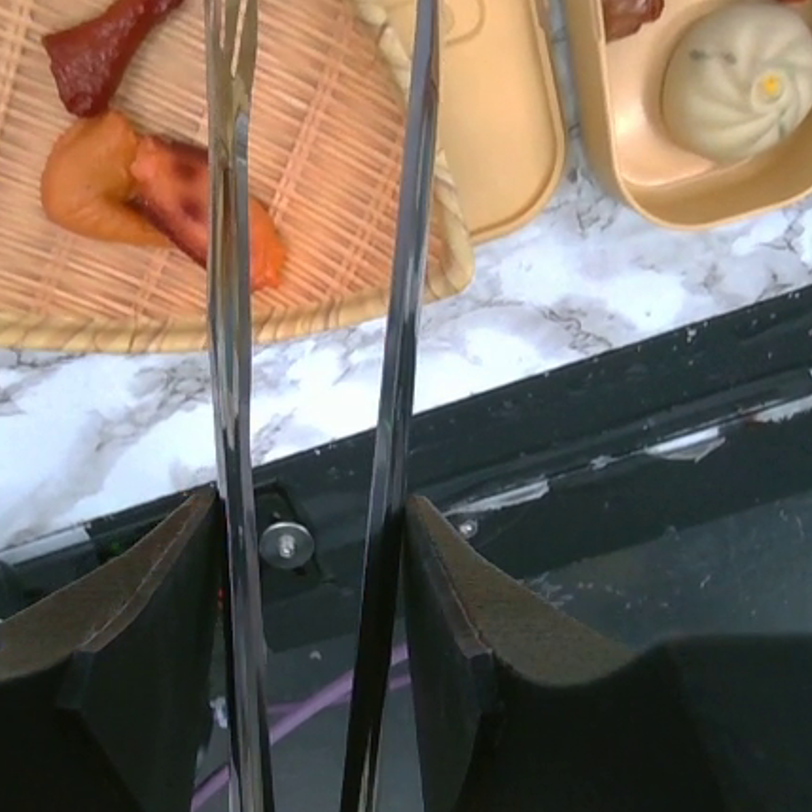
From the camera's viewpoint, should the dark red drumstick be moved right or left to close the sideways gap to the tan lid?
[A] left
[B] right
B
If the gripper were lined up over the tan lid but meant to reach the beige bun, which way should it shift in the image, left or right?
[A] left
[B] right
B
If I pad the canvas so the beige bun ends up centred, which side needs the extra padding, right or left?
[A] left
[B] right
B
